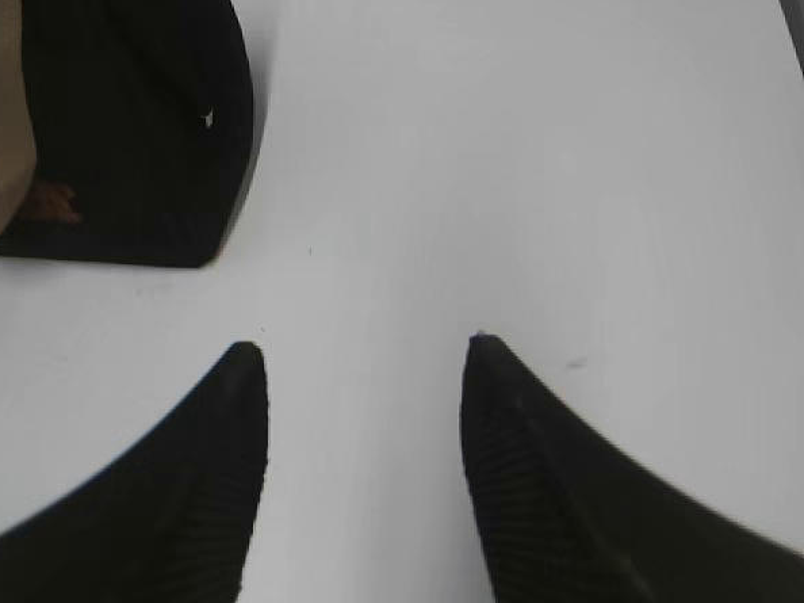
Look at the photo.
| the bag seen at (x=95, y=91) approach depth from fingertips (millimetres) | 213 |
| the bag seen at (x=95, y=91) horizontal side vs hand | left |
